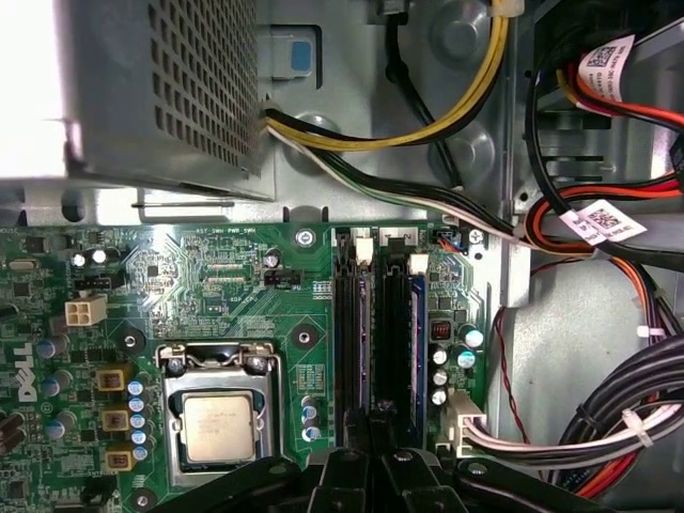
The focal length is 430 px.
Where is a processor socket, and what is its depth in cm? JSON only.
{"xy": [217, 435], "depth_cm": 18.4}
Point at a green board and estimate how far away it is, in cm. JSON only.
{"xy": [193, 288], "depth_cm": 18.1}
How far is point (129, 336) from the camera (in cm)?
18.2
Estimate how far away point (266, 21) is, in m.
0.168
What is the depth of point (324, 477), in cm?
9.6
